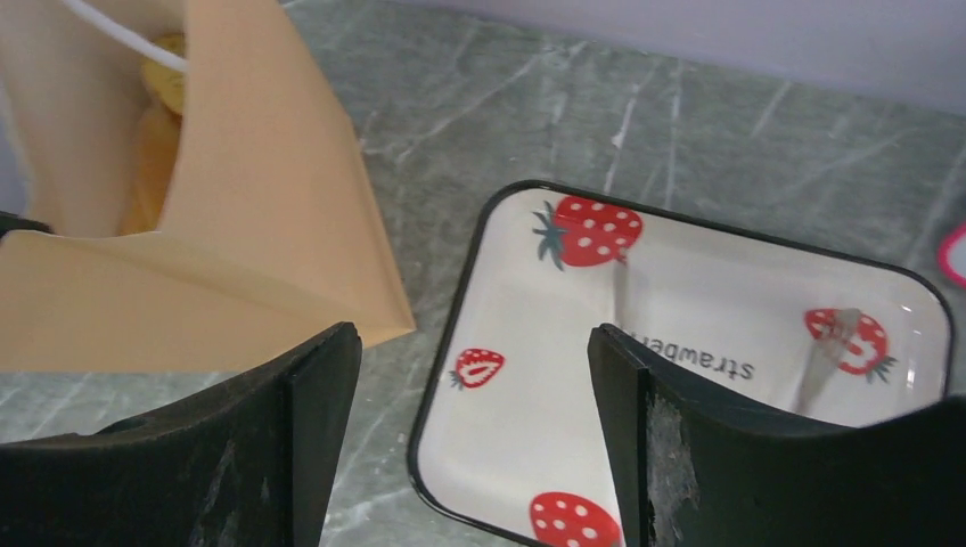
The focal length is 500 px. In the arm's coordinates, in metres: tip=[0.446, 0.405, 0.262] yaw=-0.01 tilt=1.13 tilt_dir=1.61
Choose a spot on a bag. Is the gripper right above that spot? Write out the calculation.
Bag: at (262, 228)
Going straight down, the gripper lands at: (521, 375)
Gap right in the picture ≈ -0.103 m
Gap up in the picture ≈ 0.054 m
Picture right, in the arm's axes = (cos(yaw), sin(yaw)) = (cos(-0.01), sin(-0.01)) = (1.000, -0.010)
Picture up, in the arm's axes = (-sin(yaw), cos(yaw)) = (0.010, 1.000)
Move = gap right × picture right + gap up × picture up = -0.103 × (1.000, -0.010) + 0.054 × (0.010, 1.000) = (-0.102, 0.055) m
Target = tip + move = (0.446, 0.405) + (-0.102, 0.055) = (0.344, 0.460) m
Distance to move = √((-0.102)² + 0.055²) = 0.116 m
Lined up (within 0.02 m)? 0.116 ≥ 0.02, so no
